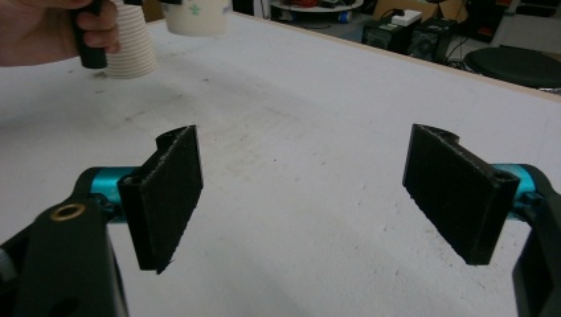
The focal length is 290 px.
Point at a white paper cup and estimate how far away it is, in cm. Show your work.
Location: (195, 17)
Endpoints: (166, 18), (226, 18)
Size in the image = 226 - 166 = 60 px
Physical size ≈ 5.3 cm
Distance from the camera = focal length × physical size / size in the image = 290 × 5.3 / 60 = 25.6 cm
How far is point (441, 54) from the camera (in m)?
1.599
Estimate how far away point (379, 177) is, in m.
0.247
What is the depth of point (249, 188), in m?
0.239
